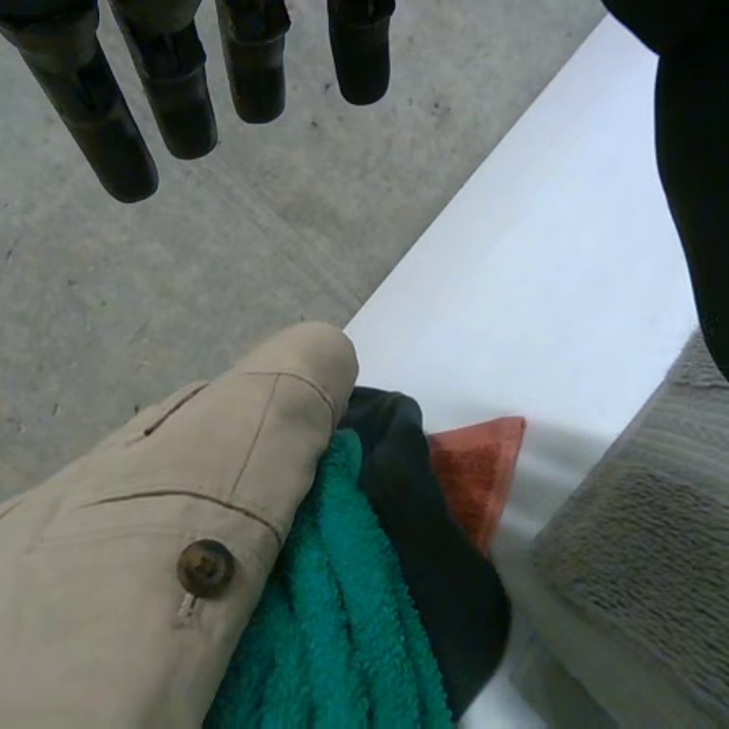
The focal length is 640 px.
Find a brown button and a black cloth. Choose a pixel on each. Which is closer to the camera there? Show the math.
Brown button: at (204, 567), depth ≈ 17.3 cm
Black cloth: at (428, 536), depth ≈ 21.7 cm
Compare the depths: 17.3 < 21.7
Answer: brown button
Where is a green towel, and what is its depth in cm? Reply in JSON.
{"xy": [332, 615], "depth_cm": 19.2}
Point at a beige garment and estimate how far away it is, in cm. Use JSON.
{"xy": [72, 552], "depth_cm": 18.5}
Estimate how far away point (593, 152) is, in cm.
46.5
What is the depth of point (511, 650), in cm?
21.7
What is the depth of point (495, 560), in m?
0.251
